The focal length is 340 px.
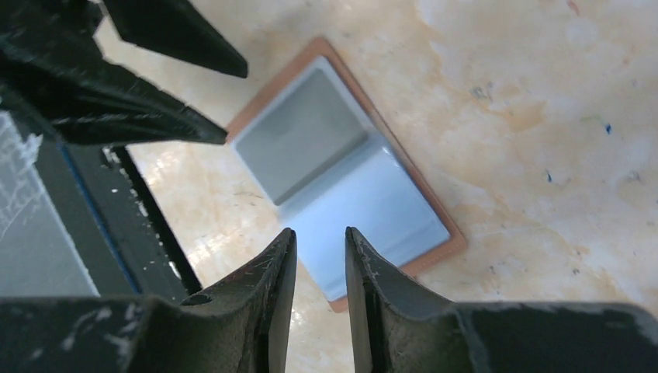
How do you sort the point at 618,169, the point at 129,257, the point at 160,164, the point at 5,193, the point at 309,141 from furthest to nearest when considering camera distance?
the point at 5,193 > the point at 129,257 > the point at 160,164 > the point at 309,141 > the point at 618,169

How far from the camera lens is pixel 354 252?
0.383 feet

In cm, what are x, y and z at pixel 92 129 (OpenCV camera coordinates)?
(-12.2, -3.1, 17.1)

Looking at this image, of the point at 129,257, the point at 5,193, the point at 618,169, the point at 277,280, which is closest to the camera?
the point at 277,280

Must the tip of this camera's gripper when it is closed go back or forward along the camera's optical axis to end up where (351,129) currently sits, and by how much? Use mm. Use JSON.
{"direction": "forward", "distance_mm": 58}

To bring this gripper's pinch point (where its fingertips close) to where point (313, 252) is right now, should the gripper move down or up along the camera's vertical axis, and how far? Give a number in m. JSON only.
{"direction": "down", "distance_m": 0.023}

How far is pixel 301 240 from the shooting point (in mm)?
232

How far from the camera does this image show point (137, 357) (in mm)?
32

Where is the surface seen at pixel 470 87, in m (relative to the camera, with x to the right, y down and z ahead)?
(0.079, -0.056, 0.186)

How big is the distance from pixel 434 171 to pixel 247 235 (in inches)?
5.97

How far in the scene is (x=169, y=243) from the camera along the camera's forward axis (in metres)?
0.305

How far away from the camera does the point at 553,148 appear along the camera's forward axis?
175 millimetres

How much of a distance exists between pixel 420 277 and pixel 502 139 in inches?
3.79

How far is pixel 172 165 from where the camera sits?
286mm

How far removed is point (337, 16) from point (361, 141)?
3.13 inches

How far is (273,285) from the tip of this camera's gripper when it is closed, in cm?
6.1

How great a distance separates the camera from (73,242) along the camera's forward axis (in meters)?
0.352

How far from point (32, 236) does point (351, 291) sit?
434 mm

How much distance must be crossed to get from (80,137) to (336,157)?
0.139 m

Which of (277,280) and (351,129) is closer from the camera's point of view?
(277,280)

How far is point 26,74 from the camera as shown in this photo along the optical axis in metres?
0.135

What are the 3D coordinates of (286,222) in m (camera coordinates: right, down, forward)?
(-0.030, 0.024, 0.237)

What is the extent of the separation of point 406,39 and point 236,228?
185 mm

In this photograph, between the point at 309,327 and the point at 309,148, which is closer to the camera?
the point at 309,148

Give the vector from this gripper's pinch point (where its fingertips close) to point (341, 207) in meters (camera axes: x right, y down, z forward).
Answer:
(0.012, -0.009, 0.067)

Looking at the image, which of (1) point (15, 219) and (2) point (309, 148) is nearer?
(2) point (309, 148)

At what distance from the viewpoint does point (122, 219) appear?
1.054ft
